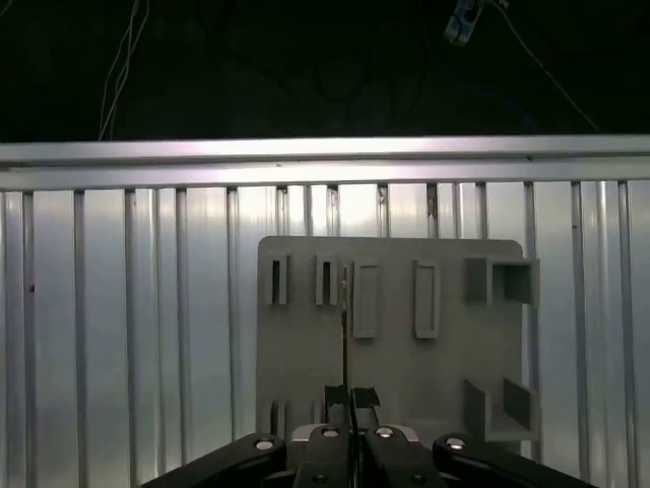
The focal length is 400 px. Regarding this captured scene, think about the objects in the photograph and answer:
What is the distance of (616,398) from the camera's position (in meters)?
0.32

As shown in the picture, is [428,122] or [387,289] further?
[428,122]

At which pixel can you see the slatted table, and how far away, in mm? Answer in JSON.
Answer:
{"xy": [122, 336], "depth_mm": 311}

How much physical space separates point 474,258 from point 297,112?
95.6 cm

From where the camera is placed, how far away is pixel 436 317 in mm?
300

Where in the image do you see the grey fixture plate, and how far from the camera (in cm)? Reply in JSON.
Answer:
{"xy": [396, 407], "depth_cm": 30.9}

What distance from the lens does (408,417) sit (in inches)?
12.17

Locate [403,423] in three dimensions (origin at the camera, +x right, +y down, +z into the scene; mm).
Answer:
(62, 134, 309)

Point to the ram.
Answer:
[346, 324]

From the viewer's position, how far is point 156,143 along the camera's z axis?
0.31 m

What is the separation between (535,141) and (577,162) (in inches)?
1.53

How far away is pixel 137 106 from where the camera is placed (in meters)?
1.14

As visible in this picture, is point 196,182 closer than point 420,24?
Yes

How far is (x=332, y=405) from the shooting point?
0.14 meters

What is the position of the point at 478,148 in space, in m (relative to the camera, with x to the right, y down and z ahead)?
(0.125, -0.081, 0.321)

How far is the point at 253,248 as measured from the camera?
0.32 metres

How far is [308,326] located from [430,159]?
0.537 feet

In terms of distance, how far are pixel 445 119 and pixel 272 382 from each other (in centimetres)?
105.2

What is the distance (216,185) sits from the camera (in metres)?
0.32
